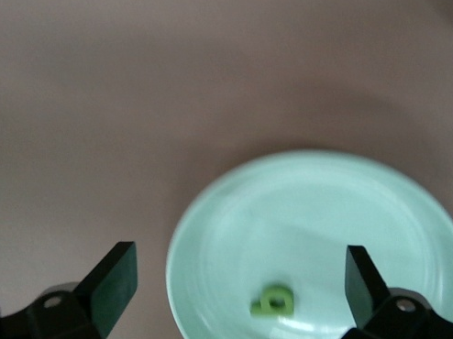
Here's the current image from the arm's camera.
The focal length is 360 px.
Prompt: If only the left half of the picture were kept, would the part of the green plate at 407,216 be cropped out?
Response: yes

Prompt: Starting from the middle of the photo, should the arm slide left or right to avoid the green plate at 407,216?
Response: left

